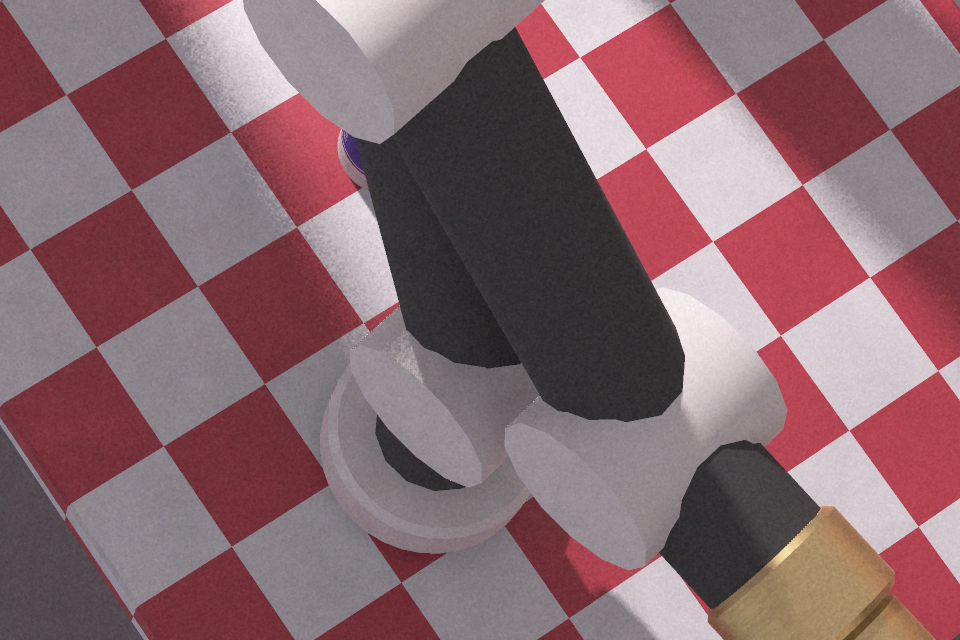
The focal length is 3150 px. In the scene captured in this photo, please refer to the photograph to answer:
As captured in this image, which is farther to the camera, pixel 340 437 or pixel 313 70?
pixel 340 437

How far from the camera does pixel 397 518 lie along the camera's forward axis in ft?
4.581

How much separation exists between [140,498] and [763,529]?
32.7 cm

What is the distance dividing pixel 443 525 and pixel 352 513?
0.045 m

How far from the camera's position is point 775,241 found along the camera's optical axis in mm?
1508

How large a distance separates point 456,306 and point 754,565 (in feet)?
0.503

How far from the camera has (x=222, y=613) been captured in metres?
1.404

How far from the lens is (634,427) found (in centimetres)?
120.9

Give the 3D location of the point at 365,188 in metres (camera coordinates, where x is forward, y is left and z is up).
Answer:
(1.478, 0.054, 0.062)

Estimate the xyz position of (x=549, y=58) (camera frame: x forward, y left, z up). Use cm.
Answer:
(151.7, -3.3, 12.6)

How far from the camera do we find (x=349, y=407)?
55.42 inches

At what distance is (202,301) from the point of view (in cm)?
144.8

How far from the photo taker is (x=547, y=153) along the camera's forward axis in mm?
1145

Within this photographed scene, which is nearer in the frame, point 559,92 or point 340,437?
point 340,437

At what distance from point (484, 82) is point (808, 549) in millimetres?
234

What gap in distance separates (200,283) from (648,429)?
31.4 centimetres

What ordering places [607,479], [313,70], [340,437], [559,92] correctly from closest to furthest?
[313,70], [607,479], [340,437], [559,92]

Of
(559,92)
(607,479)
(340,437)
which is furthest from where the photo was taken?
(559,92)

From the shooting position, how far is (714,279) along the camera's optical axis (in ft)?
4.909

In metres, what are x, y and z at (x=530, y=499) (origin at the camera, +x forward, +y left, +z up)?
(1.446, -0.023, -0.082)

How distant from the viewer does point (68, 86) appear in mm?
1469

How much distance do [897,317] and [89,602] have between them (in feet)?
2.387

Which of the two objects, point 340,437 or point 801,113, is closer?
point 340,437
